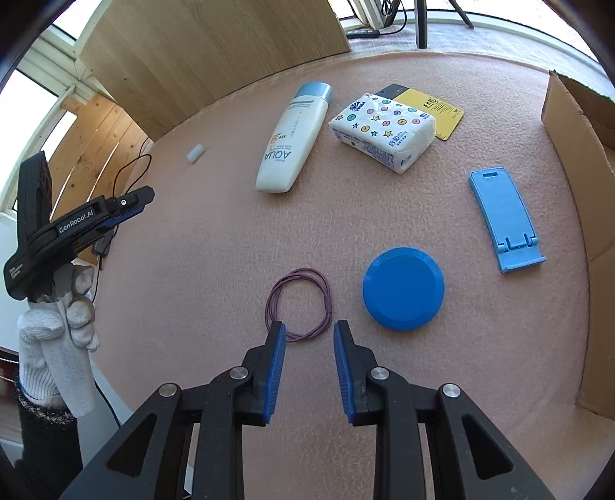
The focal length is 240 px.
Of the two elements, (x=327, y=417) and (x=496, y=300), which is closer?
(x=496, y=300)

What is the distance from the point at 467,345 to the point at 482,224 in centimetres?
7.8

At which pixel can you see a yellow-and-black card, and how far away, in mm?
(442,110), 156 mm

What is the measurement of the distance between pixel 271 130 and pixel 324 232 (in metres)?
0.164

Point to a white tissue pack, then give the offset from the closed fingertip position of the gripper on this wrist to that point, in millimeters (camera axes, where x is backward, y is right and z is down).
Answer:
(384, 131), offset (-15, 54, -134)

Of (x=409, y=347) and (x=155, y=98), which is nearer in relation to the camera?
(x=409, y=347)

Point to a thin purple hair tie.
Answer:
(300, 305)

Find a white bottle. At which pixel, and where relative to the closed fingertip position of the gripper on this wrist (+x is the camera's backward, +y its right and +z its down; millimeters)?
(294, 139), offset (-58, -13, -149)

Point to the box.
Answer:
[577, 154]

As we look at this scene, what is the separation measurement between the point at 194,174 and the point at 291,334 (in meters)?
0.271

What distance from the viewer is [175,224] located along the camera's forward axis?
275 mm

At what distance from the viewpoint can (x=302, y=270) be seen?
0.172 meters

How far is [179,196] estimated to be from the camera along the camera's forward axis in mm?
293

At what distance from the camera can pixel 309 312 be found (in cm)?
16.1

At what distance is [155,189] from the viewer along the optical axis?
0.356 m

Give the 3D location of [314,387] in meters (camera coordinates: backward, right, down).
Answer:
(-0.143, 0.004, 0.080)

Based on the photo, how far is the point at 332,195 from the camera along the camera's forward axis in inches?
7.11

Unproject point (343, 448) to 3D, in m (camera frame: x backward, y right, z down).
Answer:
(-0.121, 0.023, 0.119)

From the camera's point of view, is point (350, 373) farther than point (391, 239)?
No

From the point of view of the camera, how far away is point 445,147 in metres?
0.150

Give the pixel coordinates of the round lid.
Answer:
(404,289)

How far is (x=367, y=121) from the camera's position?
0.504 feet

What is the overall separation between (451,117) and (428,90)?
0.173 ft
